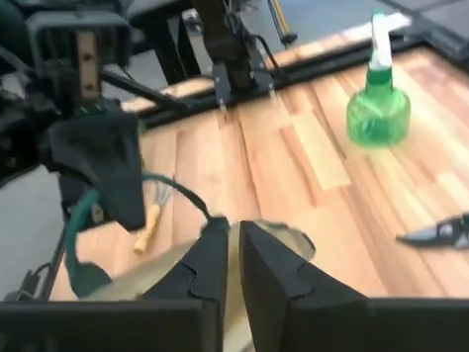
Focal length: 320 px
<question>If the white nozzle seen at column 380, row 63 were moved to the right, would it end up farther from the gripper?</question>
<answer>Yep</answer>
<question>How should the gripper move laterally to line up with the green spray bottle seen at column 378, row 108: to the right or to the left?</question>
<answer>Right</answer>
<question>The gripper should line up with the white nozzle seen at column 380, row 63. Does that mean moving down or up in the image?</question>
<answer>Up</answer>
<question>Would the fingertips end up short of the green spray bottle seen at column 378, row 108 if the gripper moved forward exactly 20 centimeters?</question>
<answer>Yep</answer>
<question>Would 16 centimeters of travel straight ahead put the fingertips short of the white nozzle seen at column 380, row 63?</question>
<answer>Yep</answer>
